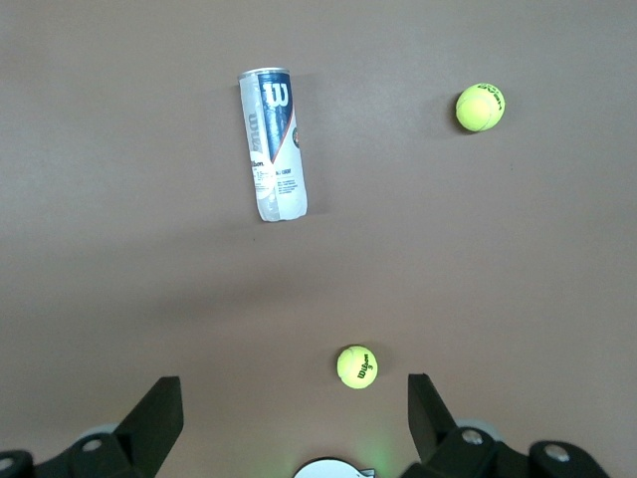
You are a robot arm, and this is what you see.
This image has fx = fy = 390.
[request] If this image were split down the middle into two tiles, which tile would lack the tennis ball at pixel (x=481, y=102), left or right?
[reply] left
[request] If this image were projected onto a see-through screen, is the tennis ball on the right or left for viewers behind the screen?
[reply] left
